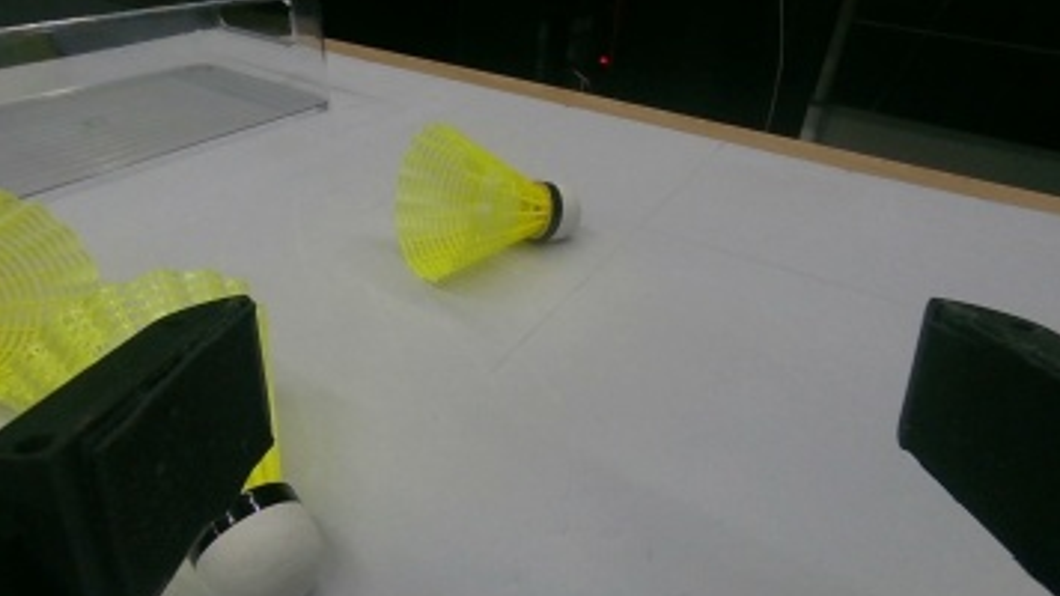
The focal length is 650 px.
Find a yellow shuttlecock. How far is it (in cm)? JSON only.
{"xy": [474, 207], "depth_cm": 27.2}
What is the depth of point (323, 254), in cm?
28.7
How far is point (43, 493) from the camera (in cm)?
5.1
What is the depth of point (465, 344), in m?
0.241
